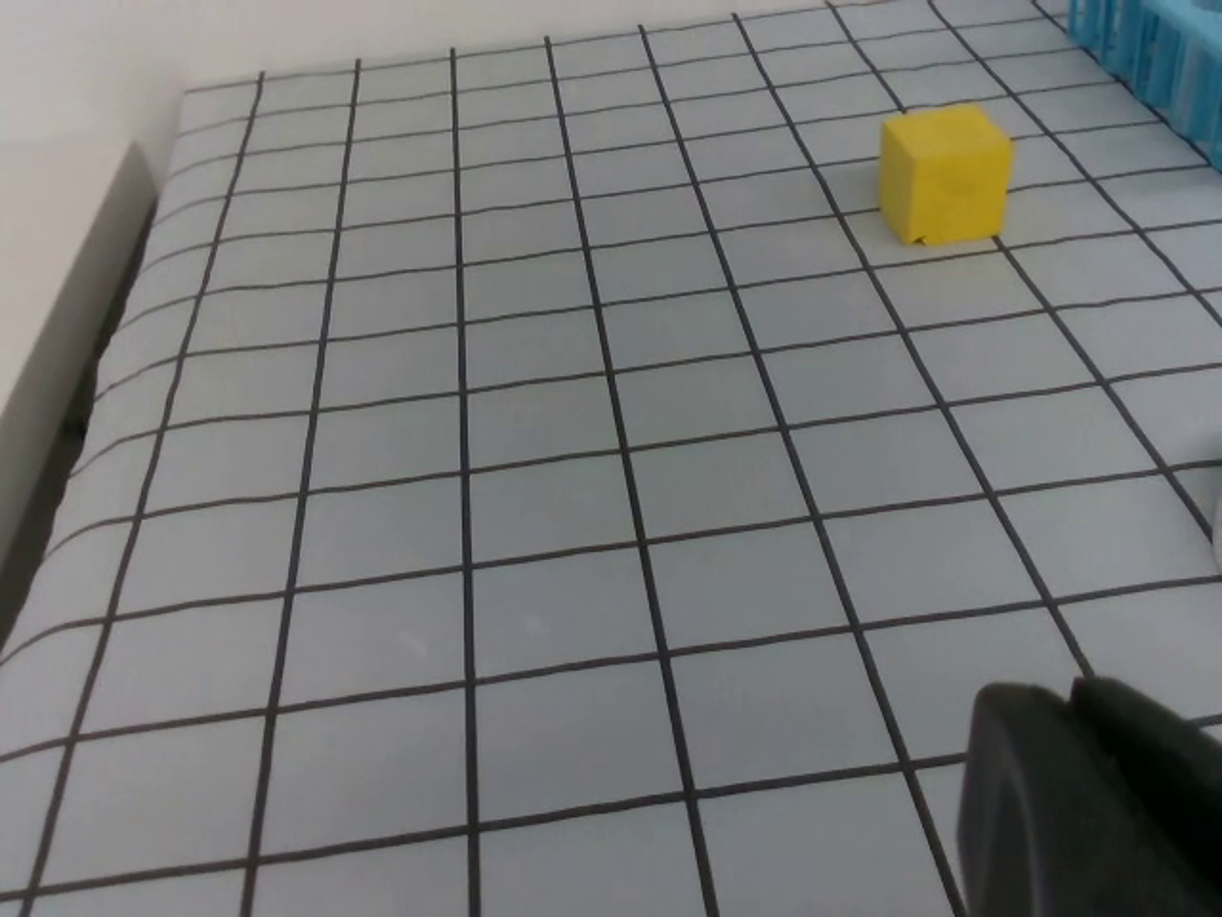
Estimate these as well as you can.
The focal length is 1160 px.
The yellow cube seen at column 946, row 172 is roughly 5 centimeters across.
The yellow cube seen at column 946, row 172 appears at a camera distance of 43 centimeters.
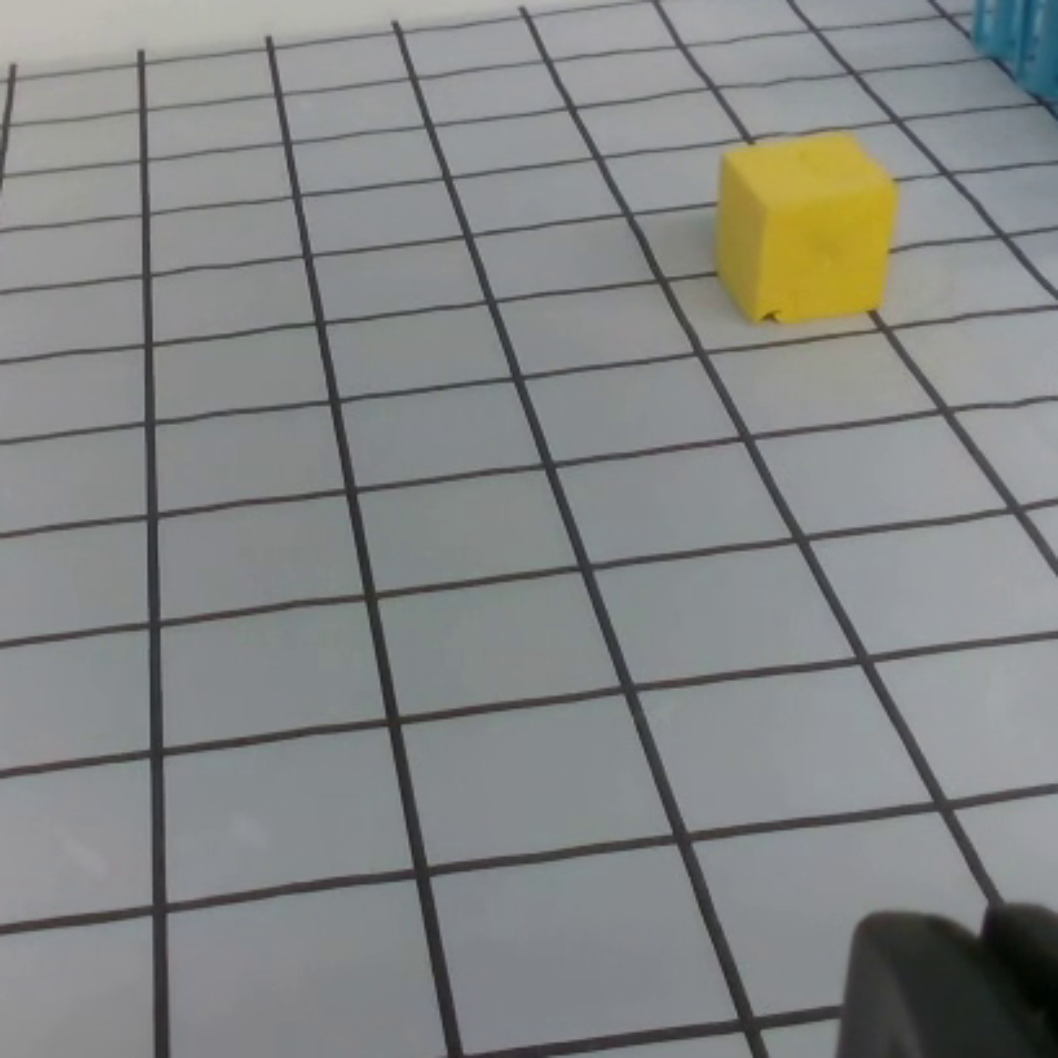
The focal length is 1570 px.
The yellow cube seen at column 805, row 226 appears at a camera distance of 43 centimeters.
